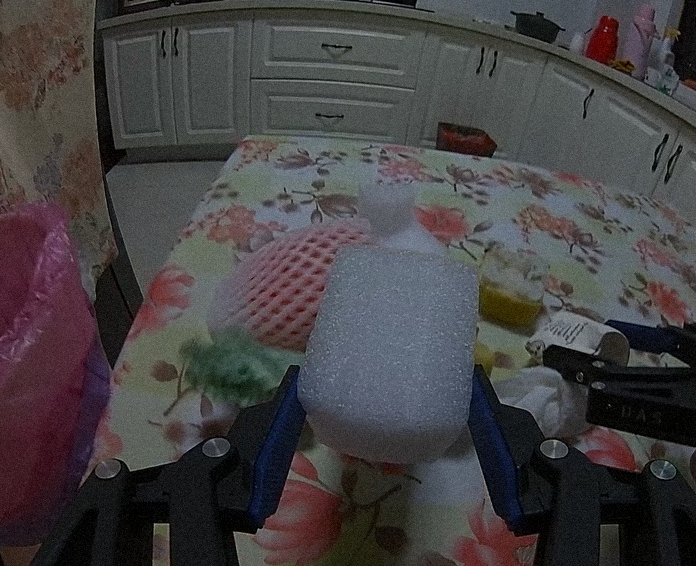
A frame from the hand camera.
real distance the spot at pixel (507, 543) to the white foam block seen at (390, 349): 15.0cm
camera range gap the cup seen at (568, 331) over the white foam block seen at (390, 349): 10.6cm
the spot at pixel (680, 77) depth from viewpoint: 105.9cm
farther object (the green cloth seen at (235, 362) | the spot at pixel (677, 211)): The spot at pixel (677, 211)
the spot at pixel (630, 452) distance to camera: 19.2cm
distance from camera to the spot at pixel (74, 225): 45.9cm
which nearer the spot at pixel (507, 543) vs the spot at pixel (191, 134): The spot at pixel (507, 543)
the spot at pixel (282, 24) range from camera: 129.3cm
